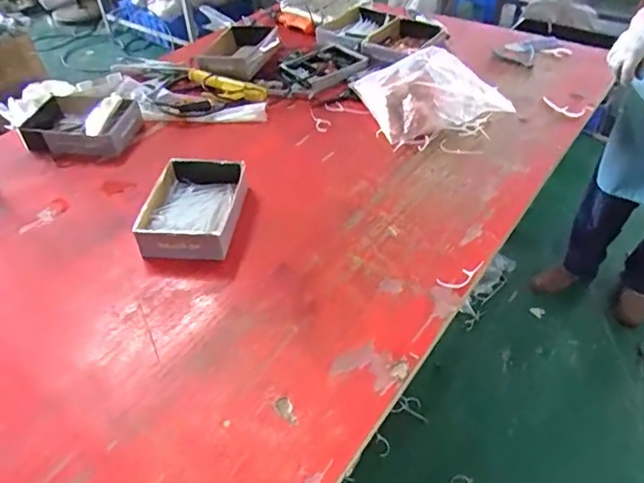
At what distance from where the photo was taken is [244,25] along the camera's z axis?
1.82 metres

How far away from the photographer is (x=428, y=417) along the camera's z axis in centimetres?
159.1

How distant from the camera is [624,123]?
61.58 inches

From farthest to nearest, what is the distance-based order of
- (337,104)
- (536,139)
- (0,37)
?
(0,37) > (337,104) > (536,139)

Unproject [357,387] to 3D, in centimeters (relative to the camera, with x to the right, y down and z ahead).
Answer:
(5.4, 22.6, 81.1)

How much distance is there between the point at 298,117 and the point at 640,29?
89.9 centimetres

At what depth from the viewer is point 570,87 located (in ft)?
4.91

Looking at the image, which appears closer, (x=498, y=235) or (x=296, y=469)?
(x=296, y=469)

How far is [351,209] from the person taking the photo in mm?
1148

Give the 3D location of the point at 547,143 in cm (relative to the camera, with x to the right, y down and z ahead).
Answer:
(56.0, -24.5, 130.9)

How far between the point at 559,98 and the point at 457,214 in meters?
0.59

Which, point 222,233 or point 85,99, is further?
point 85,99

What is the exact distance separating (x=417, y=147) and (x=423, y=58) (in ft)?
0.95

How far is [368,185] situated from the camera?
3.960 ft

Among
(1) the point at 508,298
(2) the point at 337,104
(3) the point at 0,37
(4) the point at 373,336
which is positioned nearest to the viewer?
(4) the point at 373,336

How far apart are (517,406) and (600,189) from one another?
0.73 m

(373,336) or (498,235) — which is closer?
(373,336)

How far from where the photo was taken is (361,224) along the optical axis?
1.11 m

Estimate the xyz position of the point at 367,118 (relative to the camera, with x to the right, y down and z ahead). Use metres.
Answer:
(0.120, -0.327, 1.399)

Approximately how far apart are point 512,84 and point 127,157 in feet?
3.54

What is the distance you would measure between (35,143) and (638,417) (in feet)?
6.03

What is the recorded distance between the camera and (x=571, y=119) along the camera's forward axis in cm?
136.2

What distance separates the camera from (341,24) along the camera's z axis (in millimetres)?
1820
